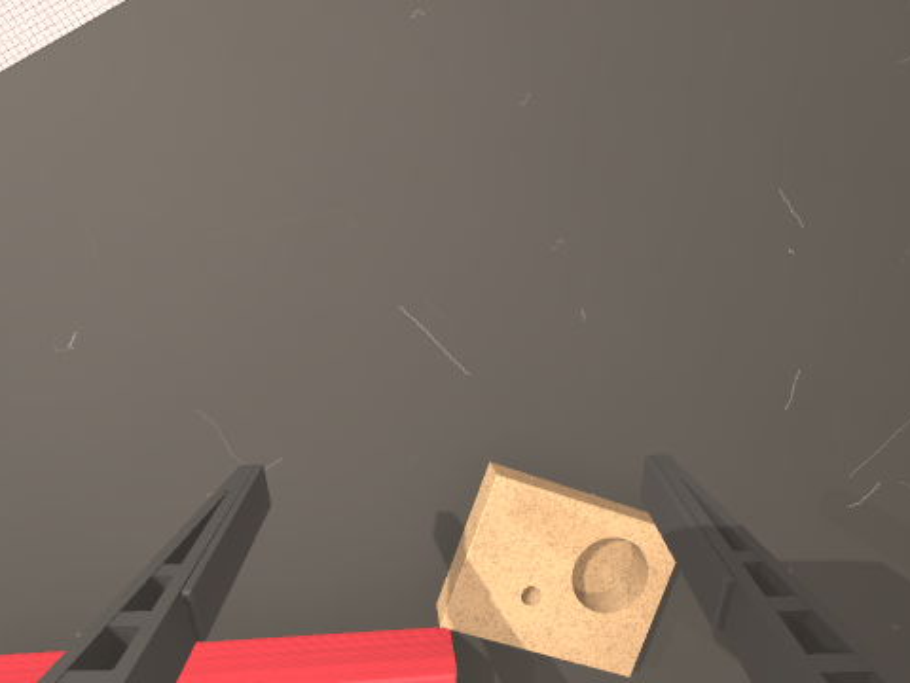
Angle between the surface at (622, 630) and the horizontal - 0 deg
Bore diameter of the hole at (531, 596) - 0.007 m
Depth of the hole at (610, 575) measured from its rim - 0.011 m
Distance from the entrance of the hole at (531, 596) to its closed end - 0.006 m
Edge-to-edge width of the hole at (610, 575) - 0.026 m
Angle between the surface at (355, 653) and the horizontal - 90 deg
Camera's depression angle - 81 deg
